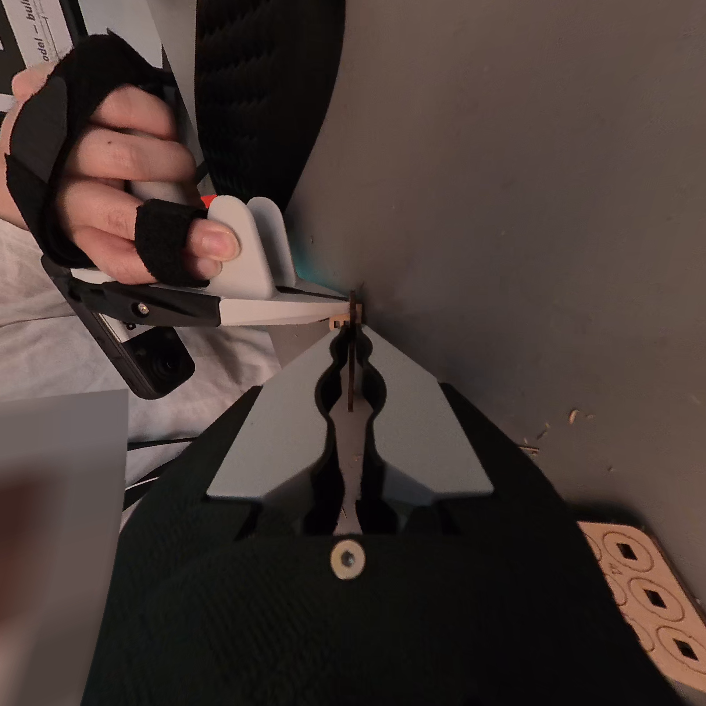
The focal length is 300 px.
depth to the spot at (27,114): 11.8 cm
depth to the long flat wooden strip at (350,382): 17.2 cm
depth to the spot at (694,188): 6.0 cm
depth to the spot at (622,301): 7.3 cm
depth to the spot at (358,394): 18.5 cm
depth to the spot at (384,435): 7.8 cm
